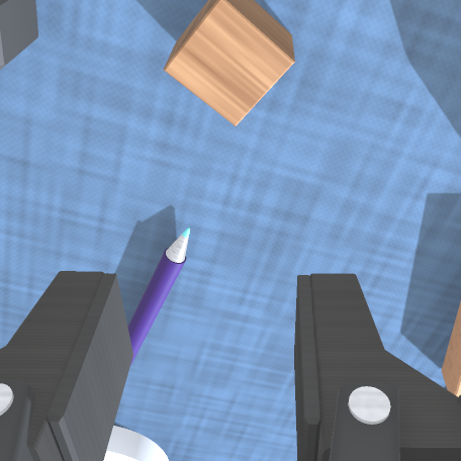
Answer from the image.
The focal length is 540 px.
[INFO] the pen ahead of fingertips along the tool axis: 0.13 metres
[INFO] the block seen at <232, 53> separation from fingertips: 0.11 metres
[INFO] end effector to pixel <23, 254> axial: 0.14 metres
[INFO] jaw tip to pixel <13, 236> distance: 0.20 metres
